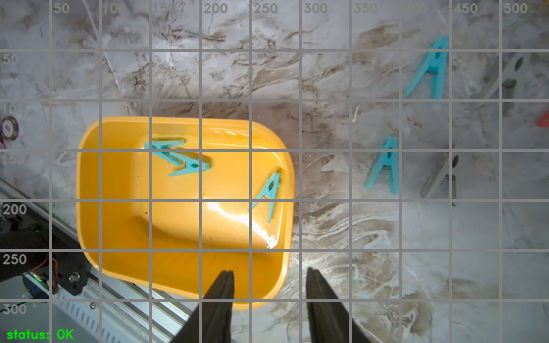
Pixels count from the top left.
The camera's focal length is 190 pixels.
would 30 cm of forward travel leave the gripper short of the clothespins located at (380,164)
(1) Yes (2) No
2
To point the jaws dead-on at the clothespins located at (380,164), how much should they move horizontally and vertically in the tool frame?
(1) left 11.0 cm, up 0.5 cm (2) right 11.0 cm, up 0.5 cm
2
